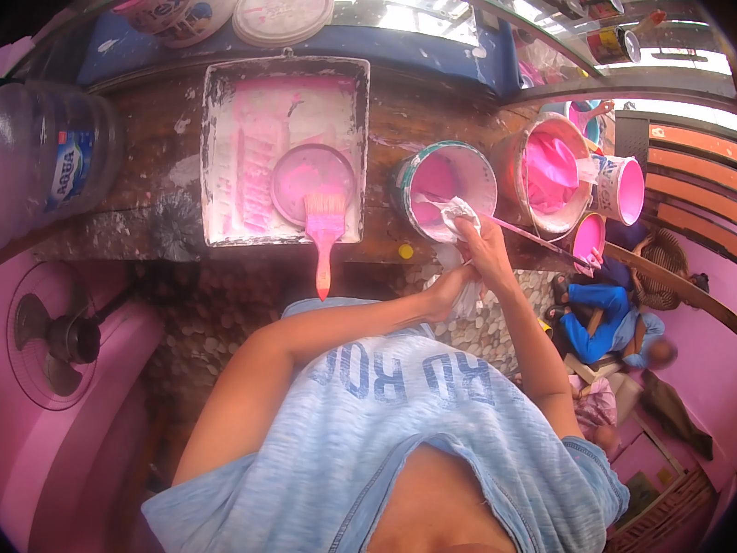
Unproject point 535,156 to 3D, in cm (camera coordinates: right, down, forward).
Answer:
(34.6, -24.5, 47.0)

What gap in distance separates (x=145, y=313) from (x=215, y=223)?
1.079 metres

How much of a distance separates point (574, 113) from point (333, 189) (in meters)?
0.605

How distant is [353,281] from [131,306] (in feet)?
3.623

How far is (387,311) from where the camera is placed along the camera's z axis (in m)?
0.376

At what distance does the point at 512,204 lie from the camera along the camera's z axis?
605 millimetres

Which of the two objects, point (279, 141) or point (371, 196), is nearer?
point (279, 141)

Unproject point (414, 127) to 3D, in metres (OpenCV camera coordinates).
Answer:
(0.094, -0.297, 0.507)

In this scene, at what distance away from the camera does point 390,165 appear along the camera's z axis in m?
0.524

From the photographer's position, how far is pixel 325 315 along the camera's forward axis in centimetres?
36.0

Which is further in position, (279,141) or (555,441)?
(279,141)

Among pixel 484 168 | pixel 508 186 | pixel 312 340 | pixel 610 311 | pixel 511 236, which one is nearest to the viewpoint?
pixel 312 340

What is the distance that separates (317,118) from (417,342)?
413mm

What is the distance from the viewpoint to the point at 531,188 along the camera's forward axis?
1.732 ft

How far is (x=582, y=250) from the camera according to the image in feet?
1.742

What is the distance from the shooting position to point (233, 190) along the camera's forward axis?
45.3 centimetres

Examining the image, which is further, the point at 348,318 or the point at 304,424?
the point at 348,318

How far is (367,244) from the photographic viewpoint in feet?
1.923

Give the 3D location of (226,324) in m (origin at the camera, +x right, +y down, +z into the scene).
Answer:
(-0.748, 0.252, 1.349)

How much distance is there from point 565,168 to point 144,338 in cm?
166.2

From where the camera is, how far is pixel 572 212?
49.1 centimetres

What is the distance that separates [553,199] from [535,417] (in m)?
0.467

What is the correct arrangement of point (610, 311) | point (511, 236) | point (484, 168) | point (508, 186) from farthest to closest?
point (610, 311) > point (511, 236) > point (508, 186) > point (484, 168)
